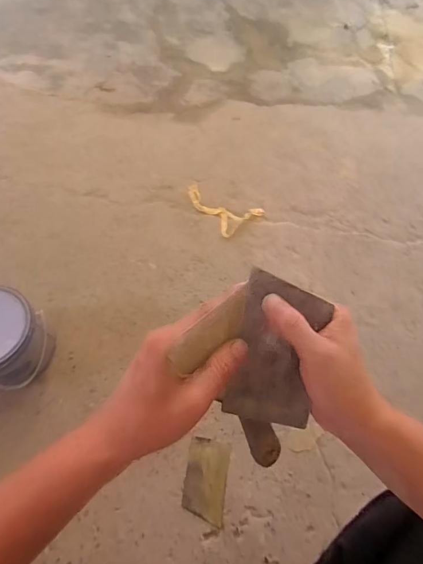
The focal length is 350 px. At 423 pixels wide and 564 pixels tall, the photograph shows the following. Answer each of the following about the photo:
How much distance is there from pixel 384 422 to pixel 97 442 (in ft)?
0.695

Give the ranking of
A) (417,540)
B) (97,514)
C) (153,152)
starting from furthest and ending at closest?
1. (153,152)
2. (97,514)
3. (417,540)

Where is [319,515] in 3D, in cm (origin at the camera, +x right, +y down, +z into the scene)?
(19.3, 41.7, 68.5)

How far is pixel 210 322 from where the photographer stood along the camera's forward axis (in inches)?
11.15

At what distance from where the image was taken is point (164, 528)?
2.102 feet

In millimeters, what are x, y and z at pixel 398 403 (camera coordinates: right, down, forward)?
(388, 248, 776)

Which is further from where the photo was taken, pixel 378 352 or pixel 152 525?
pixel 378 352

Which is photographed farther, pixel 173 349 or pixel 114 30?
pixel 114 30

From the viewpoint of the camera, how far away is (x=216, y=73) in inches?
46.44

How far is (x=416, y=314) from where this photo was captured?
2.729 ft

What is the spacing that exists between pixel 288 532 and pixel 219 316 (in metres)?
0.575

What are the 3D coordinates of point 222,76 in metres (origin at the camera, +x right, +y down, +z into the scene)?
(0.040, -0.745, 1.184)

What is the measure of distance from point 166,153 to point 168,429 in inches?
34.06

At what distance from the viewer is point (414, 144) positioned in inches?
41.83

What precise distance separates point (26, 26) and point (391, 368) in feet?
5.410

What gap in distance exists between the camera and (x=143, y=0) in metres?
1.291

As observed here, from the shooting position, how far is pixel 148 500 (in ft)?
2.139

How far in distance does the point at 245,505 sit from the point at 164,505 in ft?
0.477

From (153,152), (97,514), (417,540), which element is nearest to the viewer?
(417,540)

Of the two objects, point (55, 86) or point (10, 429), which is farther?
point (55, 86)

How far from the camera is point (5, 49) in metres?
1.134

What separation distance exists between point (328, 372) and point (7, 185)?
0.967 metres

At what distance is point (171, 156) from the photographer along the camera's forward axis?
3.187 ft
